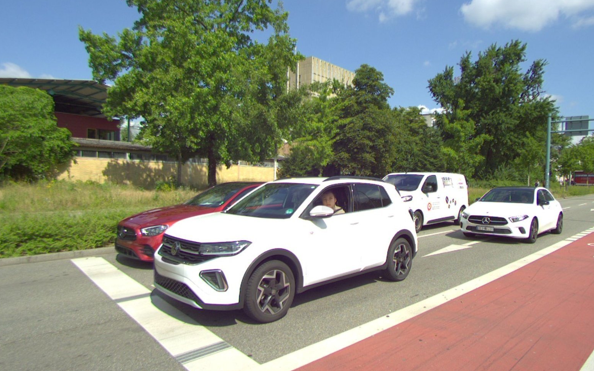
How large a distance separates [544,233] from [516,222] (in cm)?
240

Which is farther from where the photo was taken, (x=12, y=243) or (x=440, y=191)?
(x=440, y=191)

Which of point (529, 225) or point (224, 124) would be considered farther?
point (224, 124)

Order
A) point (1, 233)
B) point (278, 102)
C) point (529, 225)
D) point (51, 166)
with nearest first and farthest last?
1. point (1, 233)
2. point (529, 225)
3. point (278, 102)
4. point (51, 166)

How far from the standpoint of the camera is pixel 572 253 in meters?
7.99

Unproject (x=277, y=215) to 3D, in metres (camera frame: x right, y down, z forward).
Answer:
(-0.23, 0.34, 4.50)

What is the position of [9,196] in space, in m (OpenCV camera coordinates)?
(-9.81, 0.37, 13.19)

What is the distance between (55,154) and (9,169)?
2455 millimetres

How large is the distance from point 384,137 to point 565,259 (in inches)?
1040

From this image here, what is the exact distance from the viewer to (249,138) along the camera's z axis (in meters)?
17.3

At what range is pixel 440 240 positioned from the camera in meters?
9.70

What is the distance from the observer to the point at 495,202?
1025cm

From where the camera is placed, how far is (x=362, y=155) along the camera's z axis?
107ft

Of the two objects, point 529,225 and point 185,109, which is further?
point 185,109

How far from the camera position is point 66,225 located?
7.89m

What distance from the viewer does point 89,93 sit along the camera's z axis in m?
45.0

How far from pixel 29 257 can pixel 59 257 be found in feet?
1.57

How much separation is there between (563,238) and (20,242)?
12887mm

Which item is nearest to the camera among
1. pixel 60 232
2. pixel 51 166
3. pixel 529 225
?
pixel 60 232

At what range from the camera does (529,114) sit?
45145mm

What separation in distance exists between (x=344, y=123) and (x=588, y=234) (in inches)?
955

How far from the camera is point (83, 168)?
25699 mm

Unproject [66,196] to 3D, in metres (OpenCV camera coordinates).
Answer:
(-8.81, 0.41, 14.77)
